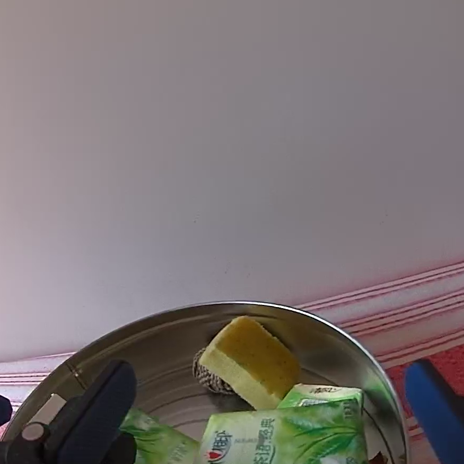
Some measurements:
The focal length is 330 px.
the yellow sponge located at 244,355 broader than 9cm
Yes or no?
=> no
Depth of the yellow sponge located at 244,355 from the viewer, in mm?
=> 207mm
